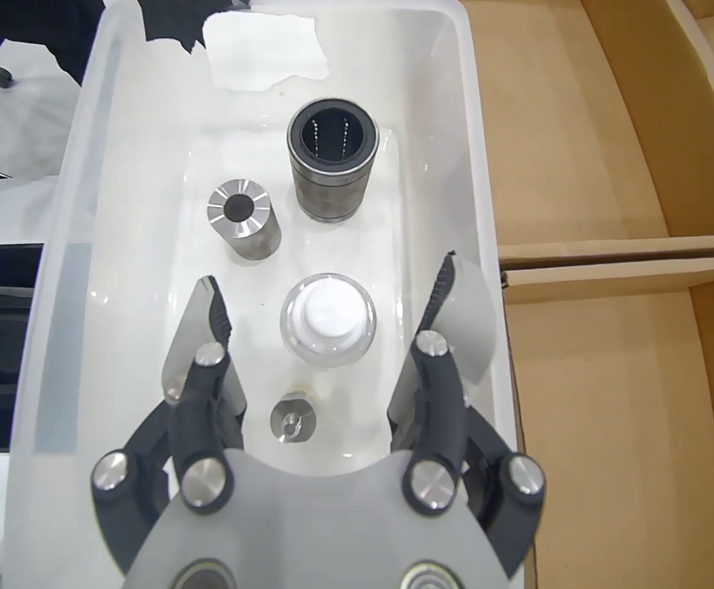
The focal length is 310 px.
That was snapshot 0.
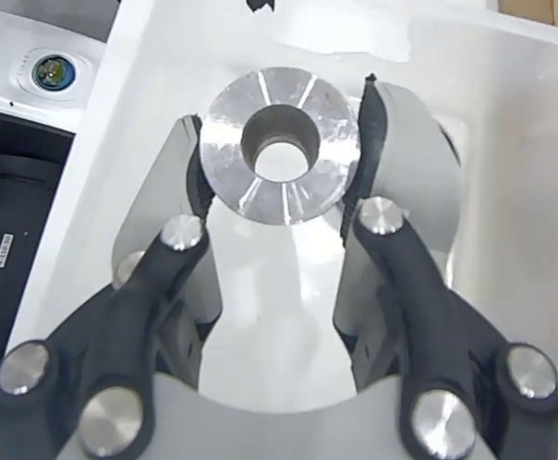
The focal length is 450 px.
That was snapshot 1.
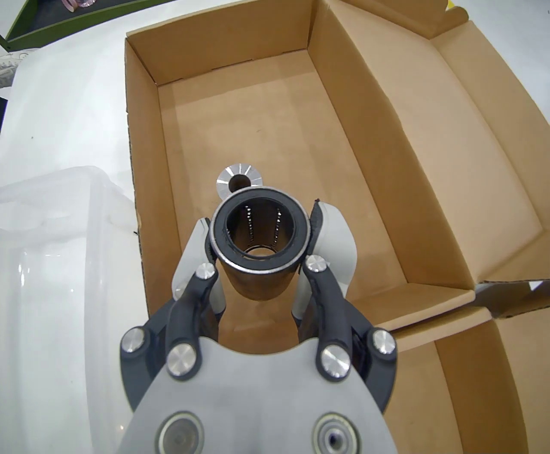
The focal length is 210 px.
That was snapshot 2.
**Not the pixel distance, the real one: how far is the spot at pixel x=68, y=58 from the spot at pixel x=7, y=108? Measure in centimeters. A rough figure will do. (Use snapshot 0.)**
69 cm.

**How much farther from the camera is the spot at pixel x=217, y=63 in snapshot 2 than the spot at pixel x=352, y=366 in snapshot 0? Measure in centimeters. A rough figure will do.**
3 cm.

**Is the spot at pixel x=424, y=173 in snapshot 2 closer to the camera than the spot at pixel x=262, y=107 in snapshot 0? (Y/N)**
Y.

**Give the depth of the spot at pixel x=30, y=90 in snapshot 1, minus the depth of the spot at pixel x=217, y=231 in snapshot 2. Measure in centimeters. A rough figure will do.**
38 cm.

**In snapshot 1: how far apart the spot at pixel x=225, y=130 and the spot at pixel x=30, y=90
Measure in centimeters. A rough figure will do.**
48 cm.

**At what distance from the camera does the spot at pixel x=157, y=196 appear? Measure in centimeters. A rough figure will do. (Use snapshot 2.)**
18 cm.

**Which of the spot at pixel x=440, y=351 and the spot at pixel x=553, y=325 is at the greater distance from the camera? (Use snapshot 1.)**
The spot at pixel x=553, y=325.

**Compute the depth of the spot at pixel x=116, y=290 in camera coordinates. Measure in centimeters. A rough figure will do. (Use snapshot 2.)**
12 cm.

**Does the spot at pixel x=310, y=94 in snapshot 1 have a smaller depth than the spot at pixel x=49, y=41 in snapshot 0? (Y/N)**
Y.

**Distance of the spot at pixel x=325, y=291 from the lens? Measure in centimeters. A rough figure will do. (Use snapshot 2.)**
8 cm.

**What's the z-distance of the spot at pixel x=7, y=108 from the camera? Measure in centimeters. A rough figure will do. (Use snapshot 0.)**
74 cm.

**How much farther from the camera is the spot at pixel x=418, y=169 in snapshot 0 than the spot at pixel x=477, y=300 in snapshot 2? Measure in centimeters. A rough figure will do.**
9 cm.

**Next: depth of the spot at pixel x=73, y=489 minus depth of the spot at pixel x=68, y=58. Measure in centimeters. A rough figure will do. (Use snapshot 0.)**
-29 cm.

